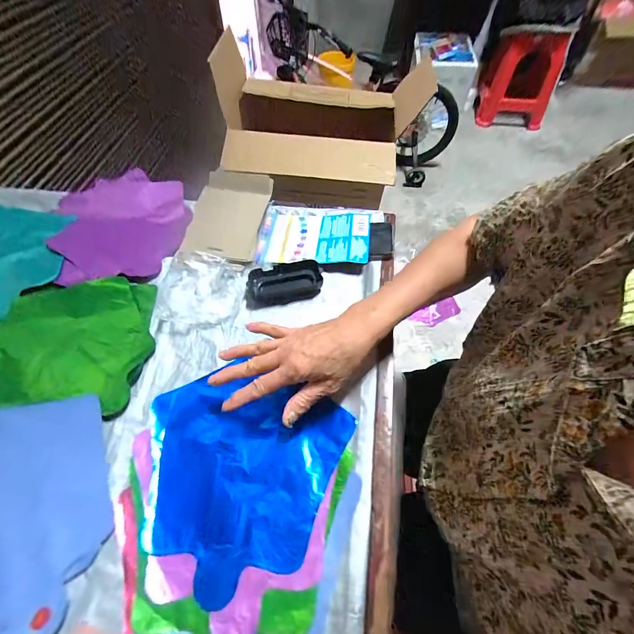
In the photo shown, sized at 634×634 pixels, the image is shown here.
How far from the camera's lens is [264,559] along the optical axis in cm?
32.1

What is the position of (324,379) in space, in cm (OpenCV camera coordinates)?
(0.8, 6.6, 34.6)

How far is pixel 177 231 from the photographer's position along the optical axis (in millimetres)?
572

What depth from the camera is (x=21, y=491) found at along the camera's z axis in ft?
1.228

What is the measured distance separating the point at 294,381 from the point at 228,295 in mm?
212

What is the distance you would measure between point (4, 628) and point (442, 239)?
596mm

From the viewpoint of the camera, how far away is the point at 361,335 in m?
0.348

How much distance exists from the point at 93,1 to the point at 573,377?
0.650 m

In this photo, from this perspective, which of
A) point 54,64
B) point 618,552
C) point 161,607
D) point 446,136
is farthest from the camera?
point 446,136

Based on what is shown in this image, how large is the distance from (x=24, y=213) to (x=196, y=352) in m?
0.473

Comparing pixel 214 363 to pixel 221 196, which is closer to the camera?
pixel 214 363

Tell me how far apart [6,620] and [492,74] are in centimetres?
263.5

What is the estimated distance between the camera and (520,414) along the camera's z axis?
259 mm

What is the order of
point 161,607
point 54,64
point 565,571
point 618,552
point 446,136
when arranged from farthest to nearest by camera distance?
point 446,136 > point 54,64 > point 161,607 > point 565,571 > point 618,552

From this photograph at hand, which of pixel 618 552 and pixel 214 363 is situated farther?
pixel 214 363

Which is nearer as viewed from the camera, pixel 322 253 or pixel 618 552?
pixel 618 552

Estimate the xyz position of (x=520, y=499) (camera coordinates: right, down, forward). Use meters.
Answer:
(0.149, 0.134, 0.239)

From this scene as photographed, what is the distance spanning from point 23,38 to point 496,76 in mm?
2239

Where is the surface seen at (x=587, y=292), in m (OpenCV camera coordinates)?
(0.193, -0.018, 0.233)

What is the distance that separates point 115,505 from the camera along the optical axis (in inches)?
13.83

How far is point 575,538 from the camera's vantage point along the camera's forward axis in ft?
0.650

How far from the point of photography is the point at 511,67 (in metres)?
1.871

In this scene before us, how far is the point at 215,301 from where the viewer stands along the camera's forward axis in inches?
19.22
